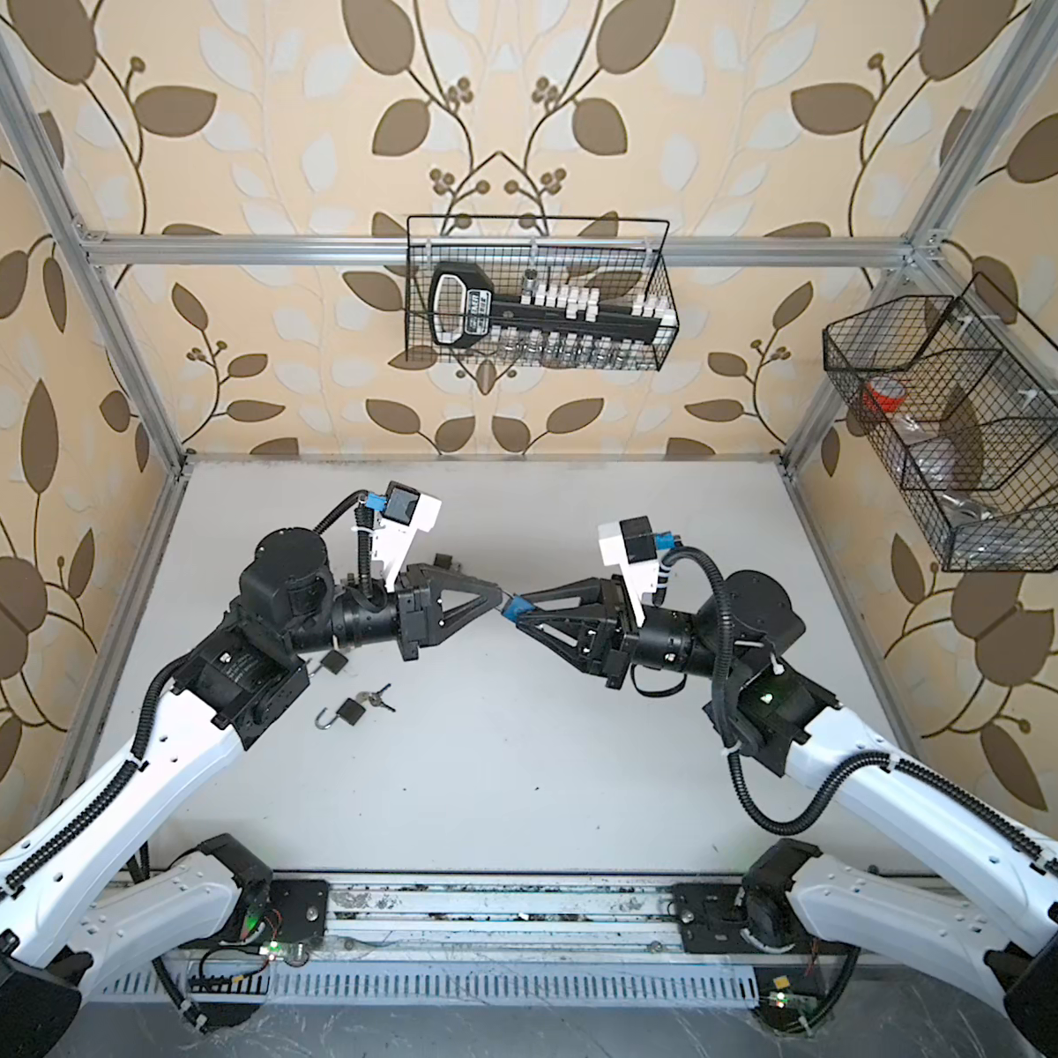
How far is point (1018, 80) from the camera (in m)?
0.758
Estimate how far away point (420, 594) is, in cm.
54.1
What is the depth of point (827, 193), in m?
0.888
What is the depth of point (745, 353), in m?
1.089
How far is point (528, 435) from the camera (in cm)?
123.3
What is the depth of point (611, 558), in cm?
55.7
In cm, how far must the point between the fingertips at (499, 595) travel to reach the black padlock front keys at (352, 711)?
40.9
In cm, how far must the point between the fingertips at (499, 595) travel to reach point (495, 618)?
2.2
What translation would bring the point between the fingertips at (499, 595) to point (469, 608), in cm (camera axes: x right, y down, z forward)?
-2.8, 1.2, -0.1
